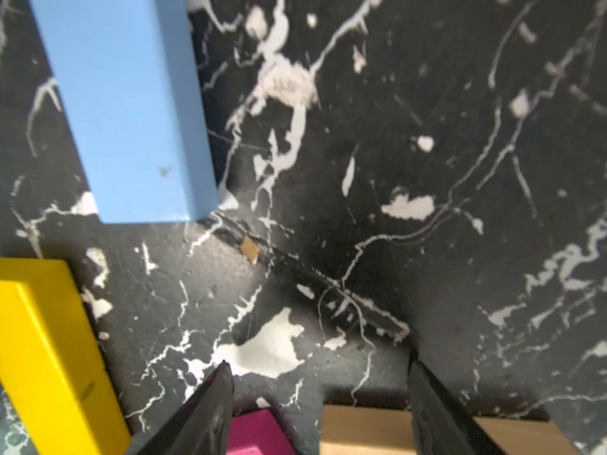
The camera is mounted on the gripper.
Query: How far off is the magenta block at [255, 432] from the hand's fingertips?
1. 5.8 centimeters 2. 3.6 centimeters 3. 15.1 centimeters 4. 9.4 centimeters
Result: 2. 3.6 centimeters
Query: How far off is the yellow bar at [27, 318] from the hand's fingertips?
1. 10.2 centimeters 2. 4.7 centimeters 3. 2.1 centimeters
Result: 1. 10.2 centimeters
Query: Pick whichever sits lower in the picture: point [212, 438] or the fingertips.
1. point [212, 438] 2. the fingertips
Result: 1. point [212, 438]
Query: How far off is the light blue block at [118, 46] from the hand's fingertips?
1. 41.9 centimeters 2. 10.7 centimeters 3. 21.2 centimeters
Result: 2. 10.7 centimeters
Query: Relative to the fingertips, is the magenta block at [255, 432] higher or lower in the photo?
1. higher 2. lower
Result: 2. lower
